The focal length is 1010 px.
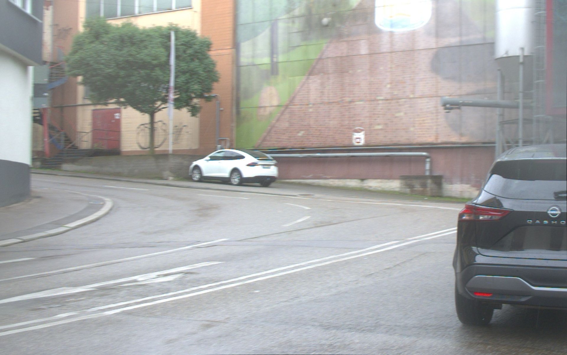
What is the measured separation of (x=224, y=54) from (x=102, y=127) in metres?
10.6

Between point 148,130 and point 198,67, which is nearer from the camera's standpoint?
point 198,67

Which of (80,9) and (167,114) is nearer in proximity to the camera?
(167,114)

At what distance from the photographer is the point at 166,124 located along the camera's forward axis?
5944 centimetres

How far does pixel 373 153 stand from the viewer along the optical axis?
50795mm

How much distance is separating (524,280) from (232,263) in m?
7.18

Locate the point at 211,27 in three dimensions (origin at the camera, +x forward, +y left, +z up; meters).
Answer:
(57.58, 3.97, 8.28)

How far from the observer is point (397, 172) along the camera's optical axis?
164 feet

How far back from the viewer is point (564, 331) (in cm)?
763

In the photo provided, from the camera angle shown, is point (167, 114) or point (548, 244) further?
point (167, 114)

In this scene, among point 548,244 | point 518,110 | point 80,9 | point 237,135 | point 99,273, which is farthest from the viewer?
point 80,9

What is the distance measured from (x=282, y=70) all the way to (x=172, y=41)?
6887 millimetres

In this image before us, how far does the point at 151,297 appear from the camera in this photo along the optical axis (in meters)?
11.1

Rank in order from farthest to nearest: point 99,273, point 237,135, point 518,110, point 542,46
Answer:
point 237,135 > point 518,110 > point 542,46 > point 99,273

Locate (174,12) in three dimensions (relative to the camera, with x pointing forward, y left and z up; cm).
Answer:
(5936, 631, 940)

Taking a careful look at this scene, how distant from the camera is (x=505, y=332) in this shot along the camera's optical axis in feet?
26.2

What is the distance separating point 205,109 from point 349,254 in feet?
125

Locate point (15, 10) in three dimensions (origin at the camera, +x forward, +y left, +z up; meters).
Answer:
(24.80, 6.53, 3.97)

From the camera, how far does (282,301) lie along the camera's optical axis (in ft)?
35.1

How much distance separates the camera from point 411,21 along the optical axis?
49.8 m

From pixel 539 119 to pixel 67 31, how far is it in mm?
33216

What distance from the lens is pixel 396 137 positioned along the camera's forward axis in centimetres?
5033

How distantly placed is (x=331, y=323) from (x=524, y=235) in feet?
7.42
